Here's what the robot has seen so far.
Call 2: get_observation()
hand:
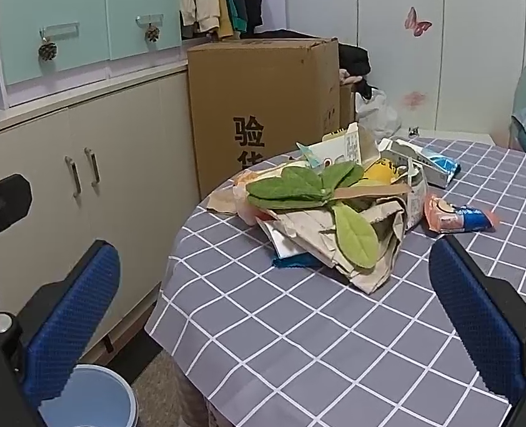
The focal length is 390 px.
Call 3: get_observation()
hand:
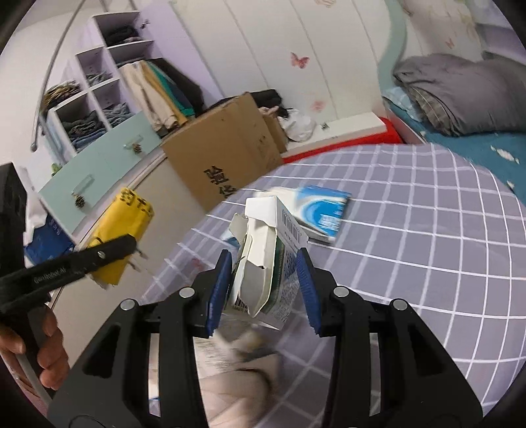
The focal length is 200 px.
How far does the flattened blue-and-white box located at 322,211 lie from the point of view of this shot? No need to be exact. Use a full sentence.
The flattened blue-and-white box located at 322,211 has a depth from the camera of 0.21 m.

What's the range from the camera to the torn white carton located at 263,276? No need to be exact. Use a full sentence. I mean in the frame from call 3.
The estimated depth of the torn white carton located at 263,276 from the camera is 0.10 m.

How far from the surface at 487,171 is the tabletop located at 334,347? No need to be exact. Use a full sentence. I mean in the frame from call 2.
The distance of the tabletop located at 334,347 from the surface at 487,171 is about 0.39 m.

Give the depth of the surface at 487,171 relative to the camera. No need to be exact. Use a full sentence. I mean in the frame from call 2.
Looking through the camera, the surface at 487,171 is about 0.49 m away.

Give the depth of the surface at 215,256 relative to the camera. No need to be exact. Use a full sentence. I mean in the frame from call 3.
The estimated depth of the surface at 215,256 from the camera is 0.27 m.

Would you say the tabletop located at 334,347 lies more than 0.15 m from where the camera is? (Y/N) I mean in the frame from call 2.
Y

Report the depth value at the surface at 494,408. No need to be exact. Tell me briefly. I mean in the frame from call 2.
The surface at 494,408 sits 0.19 m from the camera.

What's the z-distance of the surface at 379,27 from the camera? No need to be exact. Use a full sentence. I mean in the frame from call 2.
The surface at 379,27 lies at roughly 1.51 m from the camera.

